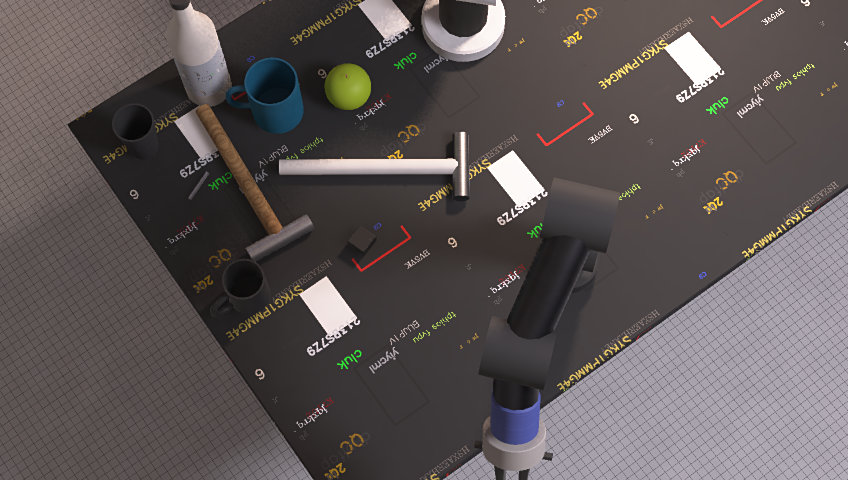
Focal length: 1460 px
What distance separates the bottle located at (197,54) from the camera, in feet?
7.3 feet
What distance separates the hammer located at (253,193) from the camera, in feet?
7.6 feet
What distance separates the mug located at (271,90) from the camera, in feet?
7.9 feet
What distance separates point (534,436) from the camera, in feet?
6.1 feet
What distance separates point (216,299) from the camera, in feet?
7.5 feet
